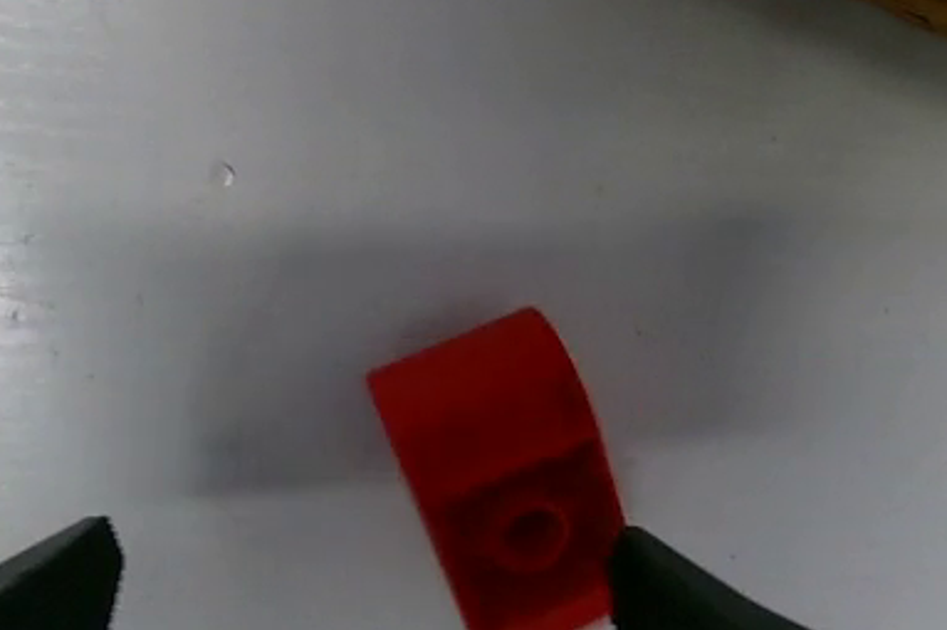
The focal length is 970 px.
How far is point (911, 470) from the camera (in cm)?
19.7
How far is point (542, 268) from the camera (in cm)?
16.6
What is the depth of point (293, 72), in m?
0.146
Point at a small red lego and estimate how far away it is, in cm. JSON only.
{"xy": [505, 478], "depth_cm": 15.4}
